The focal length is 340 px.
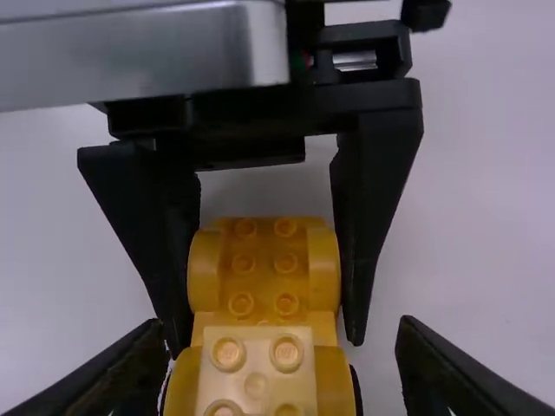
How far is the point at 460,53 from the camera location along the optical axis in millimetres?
250

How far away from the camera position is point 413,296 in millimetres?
147

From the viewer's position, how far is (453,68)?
0.24 m

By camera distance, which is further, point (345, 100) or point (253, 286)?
point (253, 286)

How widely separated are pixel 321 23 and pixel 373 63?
2.0 cm

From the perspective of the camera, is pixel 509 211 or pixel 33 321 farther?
pixel 509 211

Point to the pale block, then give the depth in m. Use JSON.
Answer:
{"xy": [257, 362], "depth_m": 0.097}

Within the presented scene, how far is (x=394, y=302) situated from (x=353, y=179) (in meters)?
0.07

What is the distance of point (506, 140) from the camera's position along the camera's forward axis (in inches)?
7.78

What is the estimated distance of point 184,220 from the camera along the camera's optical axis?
0.13 m

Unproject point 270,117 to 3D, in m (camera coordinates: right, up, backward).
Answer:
(-0.003, 0.028, -0.100)

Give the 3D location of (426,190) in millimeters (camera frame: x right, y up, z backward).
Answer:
(78, 12, -179)

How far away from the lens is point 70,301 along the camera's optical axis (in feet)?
0.49

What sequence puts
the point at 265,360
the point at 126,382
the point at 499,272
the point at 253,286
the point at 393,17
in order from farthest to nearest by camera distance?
1. the point at 393,17
2. the point at 499,272
3. the point at 253,286
4. the point at 265,360
5. the point at 126,382

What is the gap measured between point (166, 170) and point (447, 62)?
0.23m

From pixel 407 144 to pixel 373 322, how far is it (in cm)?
7.8

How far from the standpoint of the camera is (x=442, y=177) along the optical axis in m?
0.18

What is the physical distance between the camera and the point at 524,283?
0.486 ft
